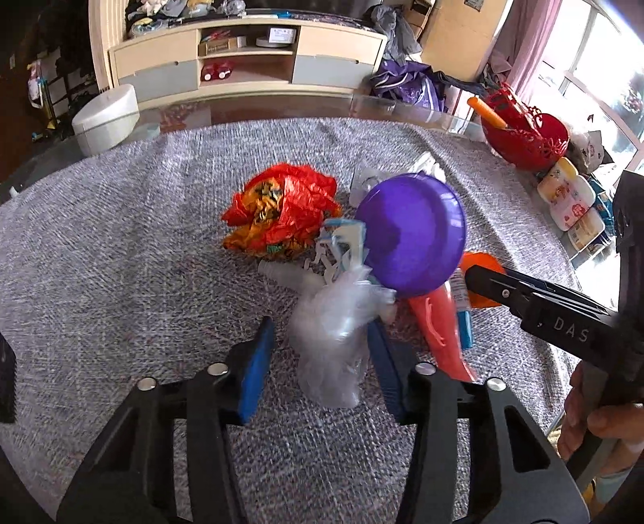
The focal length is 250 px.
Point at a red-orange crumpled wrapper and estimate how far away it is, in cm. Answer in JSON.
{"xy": [281, 210], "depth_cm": 12.4}
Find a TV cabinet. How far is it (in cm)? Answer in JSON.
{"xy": [245, 69], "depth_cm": 111.3}
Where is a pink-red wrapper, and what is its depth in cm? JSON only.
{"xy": [440, 327], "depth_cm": 12.3}
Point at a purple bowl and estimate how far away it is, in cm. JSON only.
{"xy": [410, 234], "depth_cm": 12.7}
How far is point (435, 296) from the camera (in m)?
0.13
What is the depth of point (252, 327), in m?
0.13
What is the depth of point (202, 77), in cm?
95.9
